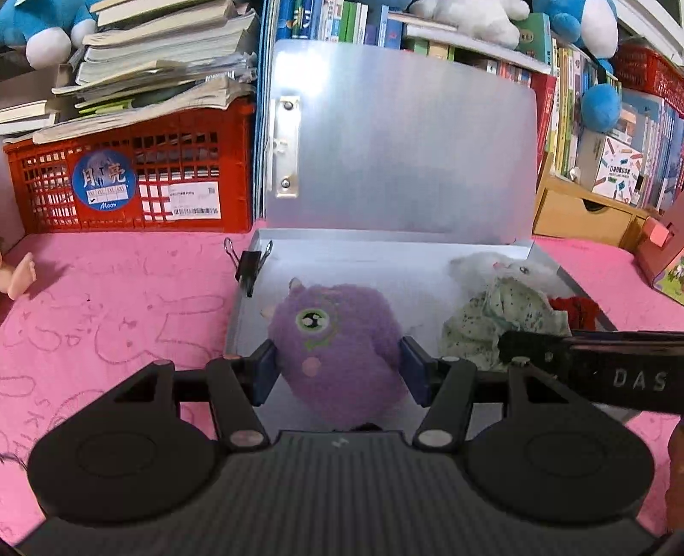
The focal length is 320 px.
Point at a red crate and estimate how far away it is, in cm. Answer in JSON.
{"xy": [127, 178], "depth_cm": 29.4}
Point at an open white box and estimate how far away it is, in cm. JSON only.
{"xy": [325, 261], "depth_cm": 28.2}
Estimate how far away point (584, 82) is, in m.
0.33
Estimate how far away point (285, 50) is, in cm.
25.0
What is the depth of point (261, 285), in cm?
24.3
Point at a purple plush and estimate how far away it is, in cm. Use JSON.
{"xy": [337, 341], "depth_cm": 13.0}
